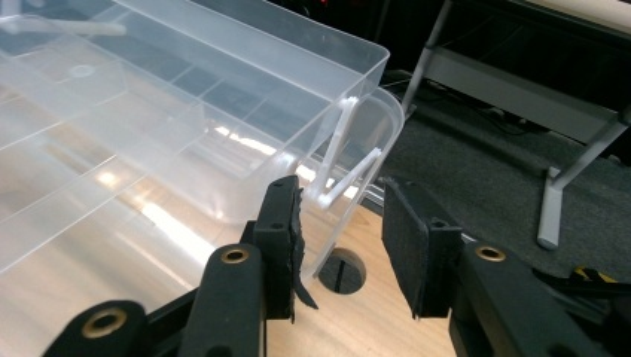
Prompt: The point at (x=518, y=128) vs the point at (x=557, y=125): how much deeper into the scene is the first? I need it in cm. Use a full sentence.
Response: The front-to-back separation from the point at (x=557, y=125) back to the point at (x=518, y=128) is 41 cm.

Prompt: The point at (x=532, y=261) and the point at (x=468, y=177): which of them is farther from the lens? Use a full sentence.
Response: Measured from the camera, the farther of the point at (x=532, y=261) and the point at (x=468, y=177) is the point at (x=468, y=177).

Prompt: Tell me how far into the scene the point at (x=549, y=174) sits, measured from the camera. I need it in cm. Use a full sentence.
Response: Seen from the camera, the point at (x=549, y=174) lies at a depth of 146 cm.

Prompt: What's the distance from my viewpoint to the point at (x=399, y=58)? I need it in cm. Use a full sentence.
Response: Judging by eye, the point at (x=399, y=58) is 187 cm from the camera.

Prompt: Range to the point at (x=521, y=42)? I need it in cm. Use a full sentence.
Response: Along the camera's viewing axis, the point at (x=521, y=42) is 143 cm out.

